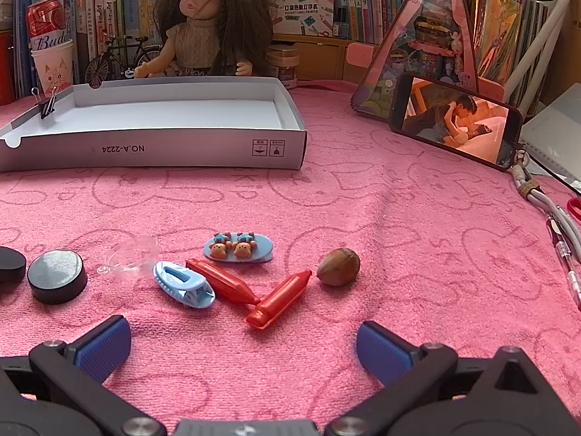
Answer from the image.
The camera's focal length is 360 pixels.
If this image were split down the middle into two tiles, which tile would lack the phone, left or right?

Left

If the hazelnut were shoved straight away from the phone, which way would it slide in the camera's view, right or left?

Left

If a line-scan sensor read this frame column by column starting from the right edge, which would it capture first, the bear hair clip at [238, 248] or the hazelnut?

The hazelnut

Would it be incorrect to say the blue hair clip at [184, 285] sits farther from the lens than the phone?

Yes

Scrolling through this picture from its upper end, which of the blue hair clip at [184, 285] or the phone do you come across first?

The phone

